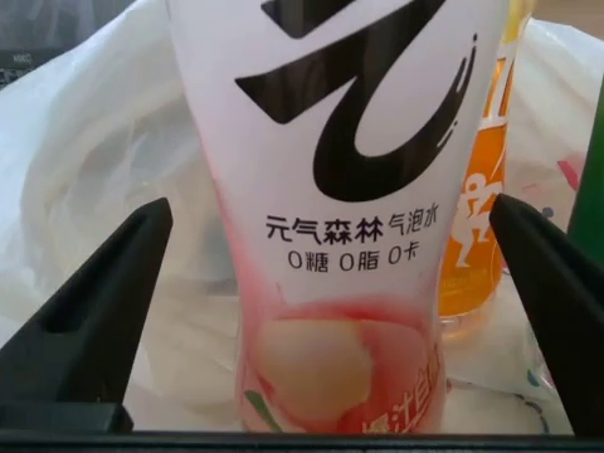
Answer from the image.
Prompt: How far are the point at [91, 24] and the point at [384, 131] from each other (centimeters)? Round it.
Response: The estimated distance from the point at [384, 131] to the point at [91, 24] is 40 centimeters.

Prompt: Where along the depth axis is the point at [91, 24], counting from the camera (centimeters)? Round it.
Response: The point at [91, 24] appears at a camera distance of 37 centimeters.

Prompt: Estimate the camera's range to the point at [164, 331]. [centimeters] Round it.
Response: The camera sees the point at [164, 331] at a depth of 17 centimeters.

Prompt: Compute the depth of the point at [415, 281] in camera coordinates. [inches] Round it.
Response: The point at [415, 281] is at a depth of 3 inches.

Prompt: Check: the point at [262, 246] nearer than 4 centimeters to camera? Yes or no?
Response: No

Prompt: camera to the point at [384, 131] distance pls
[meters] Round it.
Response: Seen from the camera, the point at [384, 131] lies at a depth of 0.06 meters.

